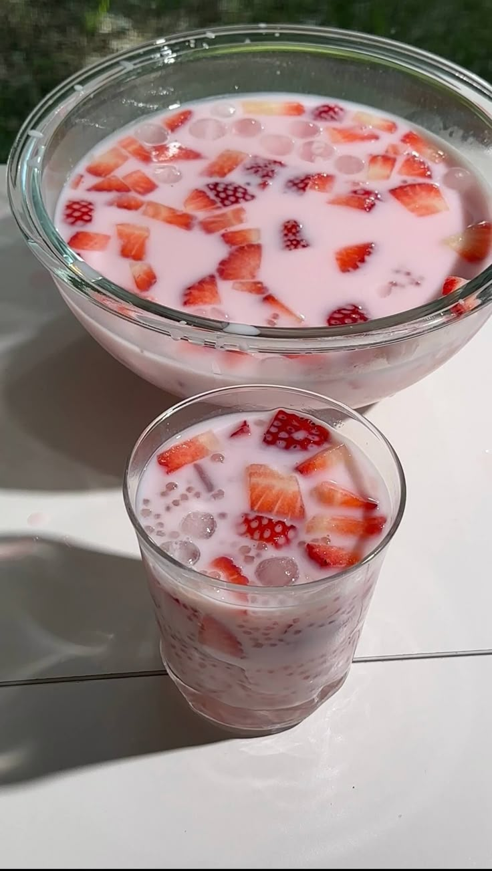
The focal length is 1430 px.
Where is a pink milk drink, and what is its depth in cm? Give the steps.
Position in the image: (261, 546)
Endpoints: (253, 729), (267, 387)
Span in the image = sqrt((267 - 253)**2 + (729 - 387)**2) = 342 px
True span ~ 11.2 cm
Distance from the camera = focal length * true span / span in the image = 1430 * 11.2 / 342 = 46.8 cm
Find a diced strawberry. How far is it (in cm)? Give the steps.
Position in the image: (341, 496)
Endpoints: (313, 488), (377, 506)
Span in the image = sqrt((377 - 313)**2 + (506 - 488)**2) = 66 px
True span ~ 2.2 cm
Distance from the camera = focal length * true span / span in the image = 1430 * 2.2 / 66 = 47.7 cm
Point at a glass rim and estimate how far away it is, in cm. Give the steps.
Position in the image: (256, 588)
Endpoints: (123, 488), (405, 499)
Span in the image = sqrt((405 - 123)**2 + (499 - 488)**2) = 282 px
True span ~ 8.7 cm
Distance from the camera = focal length * true span / span in the image = 1430 * 8.7 / 282 = 44.1 cm
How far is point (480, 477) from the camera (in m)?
0.57
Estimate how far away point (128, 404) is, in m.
0.60
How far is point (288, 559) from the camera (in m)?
0.45
